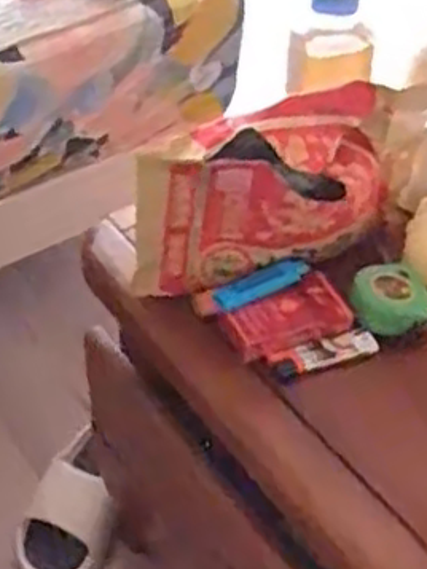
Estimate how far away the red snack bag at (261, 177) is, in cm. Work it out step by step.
Endpoints: (135, 228), (383, 158)
Real span ≈ 20.5 cm
Apparent span = √((383 - 135)² + (228 - 158)²) = 258 px
Focal length ≈ 950 px
Distance from the camera = focal length · real span / apparent span = 950 · 20.5 / 258 = 75.5 cm
